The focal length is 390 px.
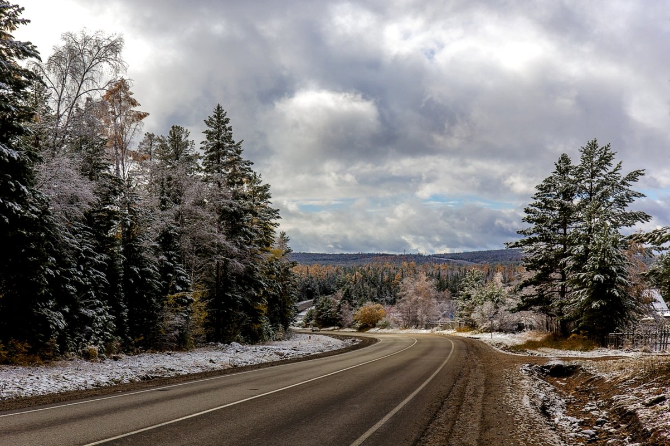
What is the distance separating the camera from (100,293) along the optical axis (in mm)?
19000

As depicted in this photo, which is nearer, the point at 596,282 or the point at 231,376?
the point at 231,376

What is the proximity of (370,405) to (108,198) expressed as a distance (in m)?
16.9

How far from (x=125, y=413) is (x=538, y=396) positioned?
10404 millimetres

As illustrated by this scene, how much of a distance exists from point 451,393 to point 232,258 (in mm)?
21268

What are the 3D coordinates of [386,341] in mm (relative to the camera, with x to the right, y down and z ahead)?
(5651, 12952, 43000)

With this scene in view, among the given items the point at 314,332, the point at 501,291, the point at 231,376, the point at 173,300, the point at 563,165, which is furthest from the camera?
the point at 314,332

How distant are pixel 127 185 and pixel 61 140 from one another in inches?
159

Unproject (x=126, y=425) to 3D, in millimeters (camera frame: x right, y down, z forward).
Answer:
(-3972, 3871, 7484)

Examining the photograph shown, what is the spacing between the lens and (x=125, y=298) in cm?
2105

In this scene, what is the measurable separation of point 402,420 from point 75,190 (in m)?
15.2

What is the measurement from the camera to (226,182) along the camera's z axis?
28.8 meters

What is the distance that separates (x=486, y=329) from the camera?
177 ft

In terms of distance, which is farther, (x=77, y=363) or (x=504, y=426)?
(x=77, y=363)

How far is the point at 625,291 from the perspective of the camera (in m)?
23.3

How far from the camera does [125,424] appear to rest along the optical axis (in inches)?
298

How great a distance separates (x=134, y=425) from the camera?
7.48 meters

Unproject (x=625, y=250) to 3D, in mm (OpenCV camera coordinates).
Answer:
(18083, 1699, 24406)

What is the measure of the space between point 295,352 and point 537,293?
1810 centimetres

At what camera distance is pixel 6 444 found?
634 cm

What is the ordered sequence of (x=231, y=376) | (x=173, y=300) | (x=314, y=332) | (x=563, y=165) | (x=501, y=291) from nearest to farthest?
1. (x=231, y=376)
2. (x=173, y=300)
3. (x=563, y=165)
4. (x=501, y=291)
5. (x=314, y=332)

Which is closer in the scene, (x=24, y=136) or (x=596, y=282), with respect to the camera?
(x=24, y=136)

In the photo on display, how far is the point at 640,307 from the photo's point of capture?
2372 centimetres
